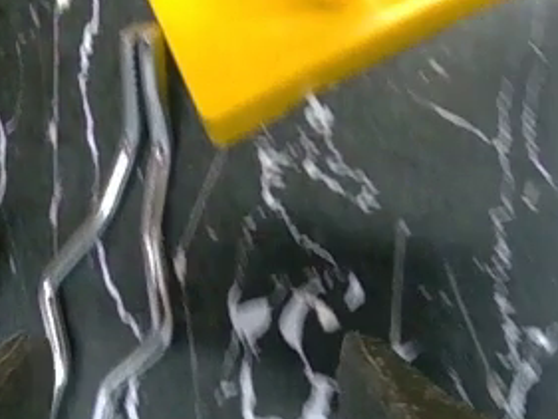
What's the camera's distance to the surface at (138, 165) (cm)? A rough figure will do. Digits only.

19

Tell me which of the surface at (181, 12) and the surface at (8, 30) sits nearer to the lens.

surface at (181, 12)

At what distance from the camera does the surface at (316, 106) appear (cm)? A rough figure will do. Digits only.

18

Determine the distance from the surface at (126, 404) to the surface at (34, 326). I need it in cm. A rough figure will do. Digits only.

3

Give me the range from the camera to the surface at (34, 326). I need it in cm. A rough figure will do. Digits only.

21

